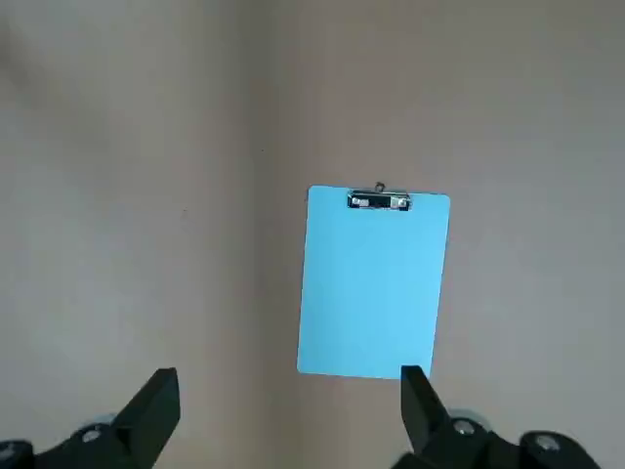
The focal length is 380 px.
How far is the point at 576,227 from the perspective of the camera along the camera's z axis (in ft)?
1.945

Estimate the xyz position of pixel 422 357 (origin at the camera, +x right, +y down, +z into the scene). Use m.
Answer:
(0.180, 0.200, 0.625)

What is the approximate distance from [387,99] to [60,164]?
515 millimetres

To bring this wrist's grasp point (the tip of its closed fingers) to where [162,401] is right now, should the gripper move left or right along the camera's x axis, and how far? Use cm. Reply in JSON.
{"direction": "left", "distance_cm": 4.2}

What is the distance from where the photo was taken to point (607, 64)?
0.558 meters

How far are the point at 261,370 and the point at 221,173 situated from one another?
329 mm

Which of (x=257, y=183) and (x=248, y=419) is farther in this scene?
(x=248, y=419)

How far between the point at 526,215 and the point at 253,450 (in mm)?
598

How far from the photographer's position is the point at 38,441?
0.646 m

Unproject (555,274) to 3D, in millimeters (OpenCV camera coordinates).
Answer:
(388, 61, 604)

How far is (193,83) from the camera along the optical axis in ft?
1.863

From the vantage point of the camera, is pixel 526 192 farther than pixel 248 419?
No

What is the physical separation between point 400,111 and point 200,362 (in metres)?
0.515

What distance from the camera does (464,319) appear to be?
0.614 meters

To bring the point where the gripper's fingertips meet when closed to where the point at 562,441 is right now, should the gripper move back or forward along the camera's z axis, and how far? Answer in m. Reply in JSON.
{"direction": "back", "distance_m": 0.067}

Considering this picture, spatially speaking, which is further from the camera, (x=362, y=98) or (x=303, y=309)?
(x=303, y=309)

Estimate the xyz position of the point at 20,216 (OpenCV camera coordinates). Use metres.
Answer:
(-0.466, -0.031, 0.595)

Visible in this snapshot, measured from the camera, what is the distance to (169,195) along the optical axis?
59.0 cm

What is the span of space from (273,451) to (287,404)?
0.092 meters

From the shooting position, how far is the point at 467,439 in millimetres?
91

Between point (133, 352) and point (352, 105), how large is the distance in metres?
0.533

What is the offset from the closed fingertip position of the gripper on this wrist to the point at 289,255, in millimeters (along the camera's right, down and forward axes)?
(-30, -24, 447)

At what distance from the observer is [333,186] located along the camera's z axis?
58.8 cm

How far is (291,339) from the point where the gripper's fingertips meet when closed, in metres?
0.480

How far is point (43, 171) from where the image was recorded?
1.922 feet
